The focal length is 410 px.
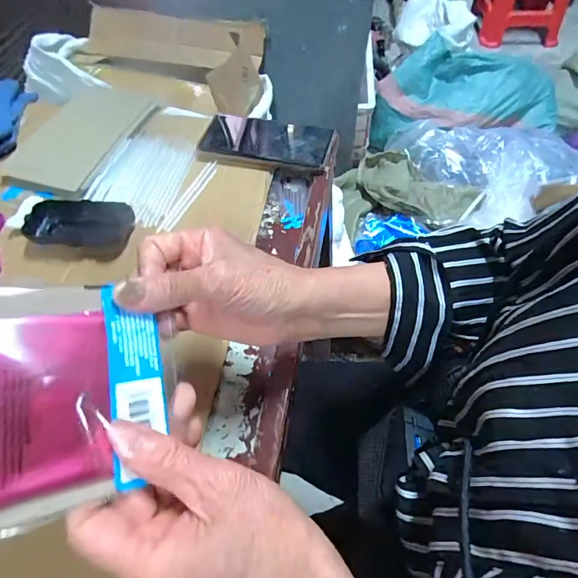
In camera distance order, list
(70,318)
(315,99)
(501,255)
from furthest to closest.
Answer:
1. (315,99)
2. (501,255)
3. (70,318)

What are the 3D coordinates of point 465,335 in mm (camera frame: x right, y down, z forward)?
(153, 40, 348)

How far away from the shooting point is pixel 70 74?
0.80 m

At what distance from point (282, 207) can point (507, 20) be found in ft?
7.49

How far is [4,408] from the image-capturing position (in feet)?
0.70

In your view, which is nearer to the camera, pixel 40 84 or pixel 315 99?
pixel 40 84

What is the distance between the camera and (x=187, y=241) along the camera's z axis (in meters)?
0.29

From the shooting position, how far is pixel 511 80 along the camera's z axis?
135.5cm

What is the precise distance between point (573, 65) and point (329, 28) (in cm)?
119.7

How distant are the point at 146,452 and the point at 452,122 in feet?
4.85

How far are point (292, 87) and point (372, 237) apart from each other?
51.5cm

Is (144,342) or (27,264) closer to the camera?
(144,342)

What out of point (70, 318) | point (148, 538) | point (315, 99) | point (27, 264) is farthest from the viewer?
point (315, 99)

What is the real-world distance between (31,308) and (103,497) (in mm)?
106

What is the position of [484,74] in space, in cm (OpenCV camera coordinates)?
(69.7, -76.5, 137.1)

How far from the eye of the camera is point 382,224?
1048 millimetres

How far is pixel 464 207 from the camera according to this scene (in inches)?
40.32

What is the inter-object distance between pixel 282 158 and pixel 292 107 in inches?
33.42

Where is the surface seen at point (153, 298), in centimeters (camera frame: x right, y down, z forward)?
(-8.2, 0.5, 25.8)

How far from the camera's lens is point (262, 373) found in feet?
1.22

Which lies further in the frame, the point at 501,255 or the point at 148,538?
the point at 501,255

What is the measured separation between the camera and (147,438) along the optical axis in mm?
234

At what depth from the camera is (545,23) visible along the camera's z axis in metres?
2.05
